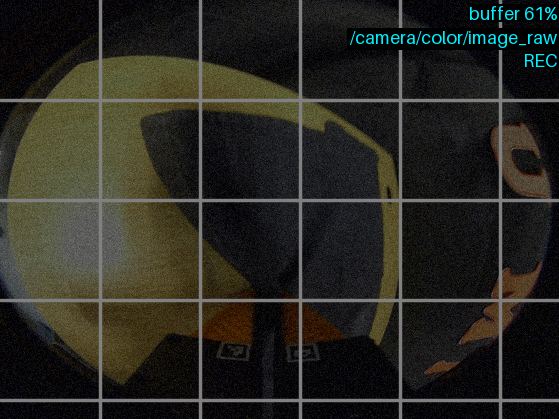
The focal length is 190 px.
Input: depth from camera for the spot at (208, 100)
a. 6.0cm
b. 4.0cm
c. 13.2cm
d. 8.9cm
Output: c. 13.2cm
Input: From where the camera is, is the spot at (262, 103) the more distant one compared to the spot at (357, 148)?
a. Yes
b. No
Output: b. No
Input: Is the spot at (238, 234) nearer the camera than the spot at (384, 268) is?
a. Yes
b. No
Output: a. Yes
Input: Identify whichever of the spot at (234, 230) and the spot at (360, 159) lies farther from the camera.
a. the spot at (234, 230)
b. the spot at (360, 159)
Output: b. the spot at (360, 159)
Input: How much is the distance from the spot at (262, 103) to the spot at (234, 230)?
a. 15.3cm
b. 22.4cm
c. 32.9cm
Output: a. 15.3cm
